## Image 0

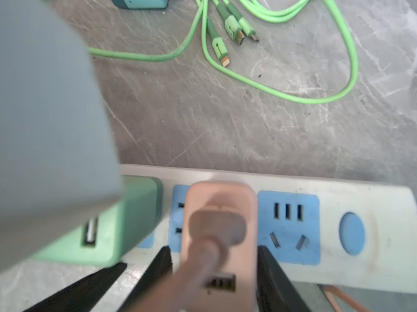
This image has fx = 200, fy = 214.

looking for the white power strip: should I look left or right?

right

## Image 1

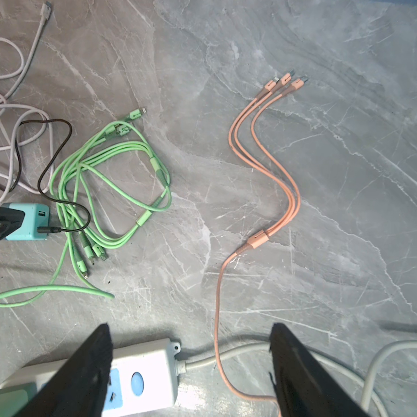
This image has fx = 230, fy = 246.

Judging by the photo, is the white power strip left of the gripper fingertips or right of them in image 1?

left

